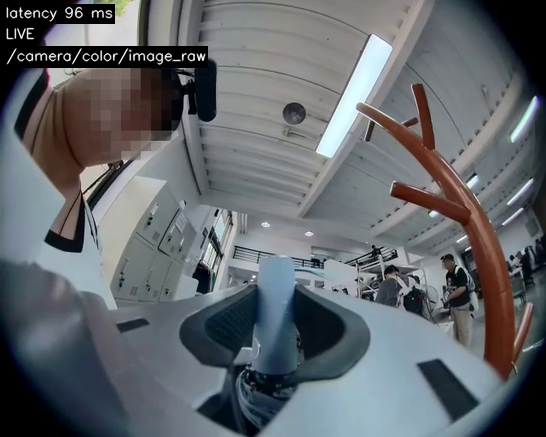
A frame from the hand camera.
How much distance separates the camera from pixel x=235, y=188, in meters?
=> 2.37 m.
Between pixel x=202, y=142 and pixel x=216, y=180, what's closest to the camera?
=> Pixel x=202, y=142.
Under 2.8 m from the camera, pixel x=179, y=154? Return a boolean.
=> True
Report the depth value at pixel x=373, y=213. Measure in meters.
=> 2.37 m.
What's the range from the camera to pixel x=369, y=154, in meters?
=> 1.38 m.
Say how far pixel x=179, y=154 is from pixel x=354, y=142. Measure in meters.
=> 2.16 m.
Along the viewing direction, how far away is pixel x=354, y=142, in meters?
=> 1.15 m.
